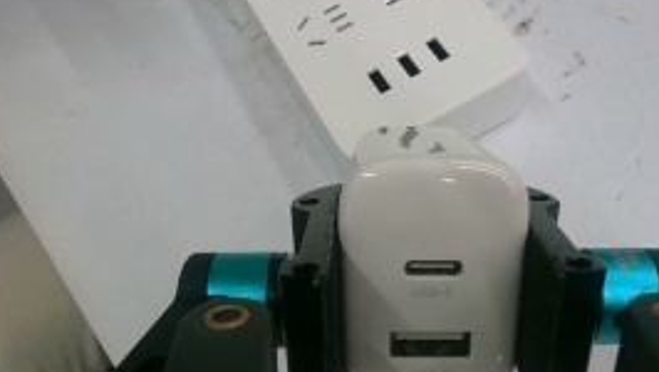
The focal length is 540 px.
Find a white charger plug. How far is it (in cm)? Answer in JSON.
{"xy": [432, 217], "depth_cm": 9.6}
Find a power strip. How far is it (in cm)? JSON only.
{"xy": [400, 53], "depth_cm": 22.5}
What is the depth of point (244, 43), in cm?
27.9
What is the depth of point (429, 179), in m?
0.094
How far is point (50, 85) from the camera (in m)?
0.287
